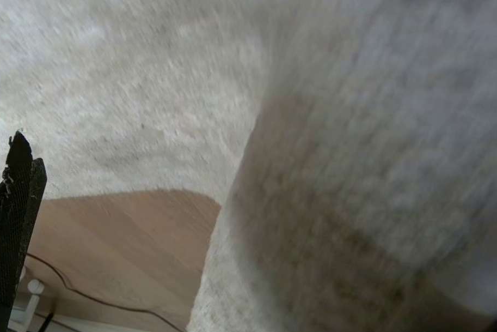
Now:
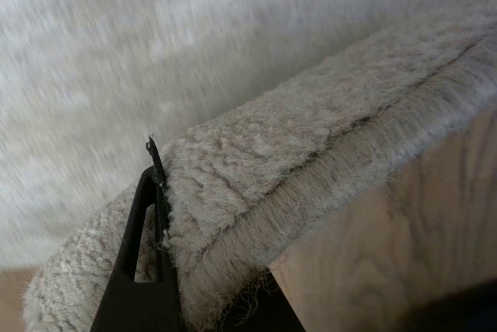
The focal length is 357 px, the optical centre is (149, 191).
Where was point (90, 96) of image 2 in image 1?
[103, 27]
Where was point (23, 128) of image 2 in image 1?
[50, 68]
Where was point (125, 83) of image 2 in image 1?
[135, 8]
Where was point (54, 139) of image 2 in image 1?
[81, 76]
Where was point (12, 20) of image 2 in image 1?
out of view
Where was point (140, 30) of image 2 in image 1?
out of view
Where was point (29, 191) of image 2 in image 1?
[72, 127]
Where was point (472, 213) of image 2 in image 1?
out of view
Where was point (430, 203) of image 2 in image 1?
out of view
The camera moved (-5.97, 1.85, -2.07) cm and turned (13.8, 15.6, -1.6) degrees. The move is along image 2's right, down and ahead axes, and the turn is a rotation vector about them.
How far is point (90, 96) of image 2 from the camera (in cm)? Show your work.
Match in image 1: (103, 27)
Lens distortion: small
With the camera's turn undone = (103, 27) rotated by (-13.8, -15.6, 1.6) degrees = (9, 113)
Shift in x = 9 − 90 = -81 px
Pixels from centre = 9 − 149 = -140 px
Depth = (focal length × move right − pixels from centre × move ahead) ÷ shift = (357 × (-5.97) − (-140) × (-2.07)) ÷ (-81) = (-2131.29 − 289.8) ÷ (-81) = -2421.09 ÷ (-81) = 29.9 cm
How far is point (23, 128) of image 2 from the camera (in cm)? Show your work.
Match in image 1: (50, 68)
Lens distortion: small
With the camera's turn undone = (50, 68) rotated by (-13.8, -15.6, 1.6) degrees = (-55, 146)
Shift in x = -55 − 23 = -78 px
Pixels from centre = -55 − 149 = -204 px
Depth = (focal length × move right − pixels from centre × move ahead) ÷ shift = (357 × (-5.97) − (-204) × (-2.07)) ÷ (-78) = (-2131.29 − 422.28) ÷ (-78) = -2553.57 ÷ (-78) = 32.7 cm
